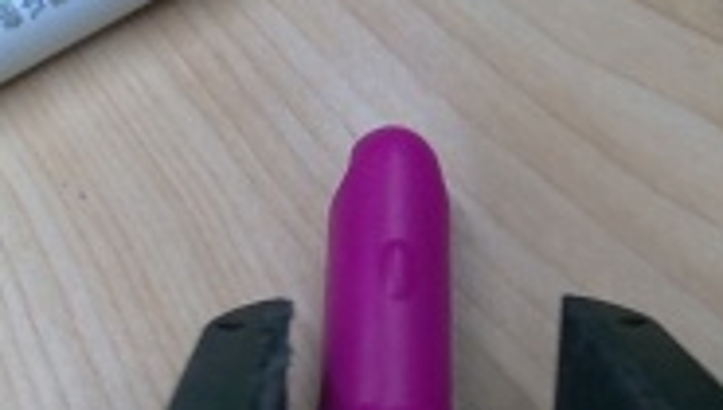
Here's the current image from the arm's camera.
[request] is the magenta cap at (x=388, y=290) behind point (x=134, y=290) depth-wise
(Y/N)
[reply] N
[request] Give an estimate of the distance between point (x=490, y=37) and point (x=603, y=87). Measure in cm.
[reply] 2.0 cm
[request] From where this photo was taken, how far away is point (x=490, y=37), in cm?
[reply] 14.5 cm
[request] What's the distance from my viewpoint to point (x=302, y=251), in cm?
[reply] 12.3 cm
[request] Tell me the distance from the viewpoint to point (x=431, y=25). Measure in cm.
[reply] 14.6 cm
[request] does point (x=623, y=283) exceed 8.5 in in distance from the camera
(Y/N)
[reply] N
